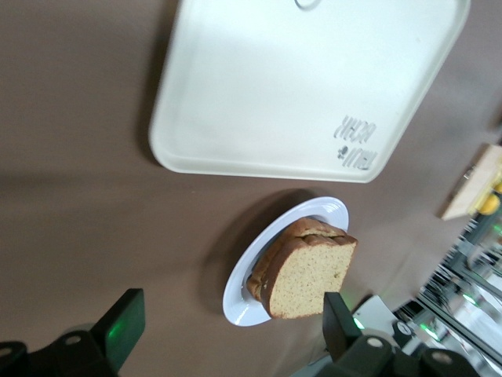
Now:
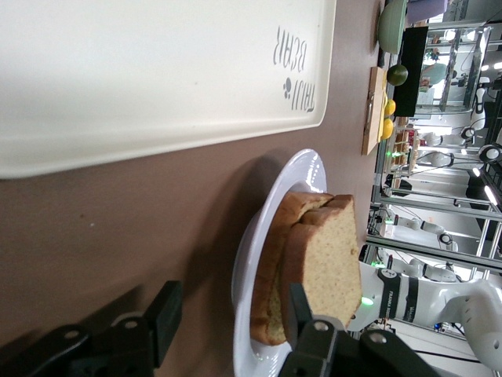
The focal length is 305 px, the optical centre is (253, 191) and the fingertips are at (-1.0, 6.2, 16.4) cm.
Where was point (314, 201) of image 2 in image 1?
[322, 230]
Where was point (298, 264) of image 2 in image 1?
[283, 258]
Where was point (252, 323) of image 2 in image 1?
[250, 279]
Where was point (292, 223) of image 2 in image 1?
[296, 236]
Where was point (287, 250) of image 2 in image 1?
[282, 248]
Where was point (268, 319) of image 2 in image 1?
[260, 282]
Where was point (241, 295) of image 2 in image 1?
[244, 256]
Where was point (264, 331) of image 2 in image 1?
[255, 288]
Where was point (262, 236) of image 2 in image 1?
[271, 233]
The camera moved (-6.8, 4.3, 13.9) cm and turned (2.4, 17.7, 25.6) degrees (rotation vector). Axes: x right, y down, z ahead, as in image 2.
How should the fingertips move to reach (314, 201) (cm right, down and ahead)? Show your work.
Match in image 1: (322, 230)
Lens distortion: small
With the camera's turn undone = (322, 230) rotated by (-2.4, -17.7, -25.6) degrees = (242, 229)
Parallax in x = 242 − 314 = -72 px
Pixels from centre = 242 − 253 = -11 px
Depth = (focal length × move right − pixels from centre × move ahead) ÷ parallax = (305 × (-6.8) − (-11) × 13.9) ÷ (-72) = (-2074 − (-152.9)) ÷ (-72) = -1921.1 ÷ (-72) = 26.7 cm
Right of the camera = (x − centre x) × depth ÷ focal length = (314 − 253) × 26.7 ÷ 305 = 5.3 cm
Down from the camera = (y − centre y) × depth ÷ focal length = (201 − 191) × 26.7 ÷ 305 = 0.9 cm
From the fingertips = (right, down, depth) − fingertips = (5.3, 0.9, 26.7) − (-1.0, 6.2, 16.4) = (6.3, -5.3, 10.3) cm
Is that point where the fingertips would close? no
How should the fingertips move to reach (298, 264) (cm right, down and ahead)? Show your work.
Match in image 1: (283, 258)
Lens distortion: small
With the camera's turn undone = (283, 258) rotated by (-2.4, -17.7, -25.6) degrees = (220, 272)
Parallax in x = 220 − 298 = -78 px
Pixels from centre = 220 − 253 = -33 px
Depth = (focal length × move right − pixels from centre × move ahead) ÷ parallax = (305 × (-6.8) − (-33) × 13.9) ÷ (-78) = (-2074 − (-458.7)) ÷ (-78) = -1615.3 ÷ (-78) = 20.7 cm
Right of the camera = (x − centre x) × depth ÷ focal length = (298 − 253) × 20.7 ÷ 305 = 3.1 cm
Down from the camera = (y − centre y) × depth ÷ focal length = (264 − 191) × 20.7 ÷ 305 = 5.0 cm
From the fingertips = (right, down, depth) − fingertips = (3.1, 5.0, 20.7) − (-1.0, 6.2, 16.4) = (4.1, -1.2, 4.3) cm
Is that point where the fingertips would close? no
